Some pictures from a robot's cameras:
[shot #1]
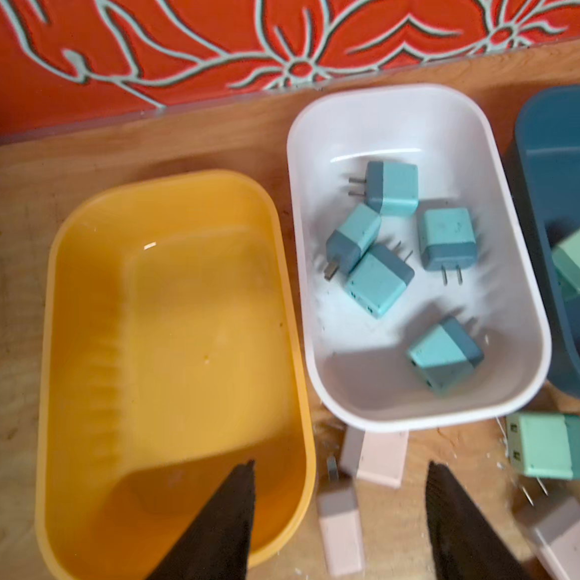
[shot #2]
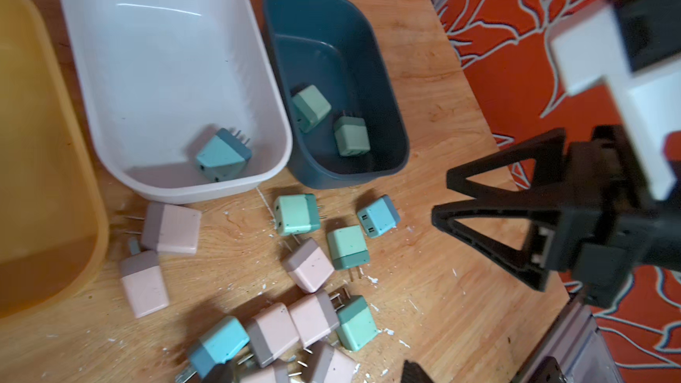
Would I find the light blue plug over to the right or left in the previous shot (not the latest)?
right
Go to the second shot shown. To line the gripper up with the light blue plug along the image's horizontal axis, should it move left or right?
left
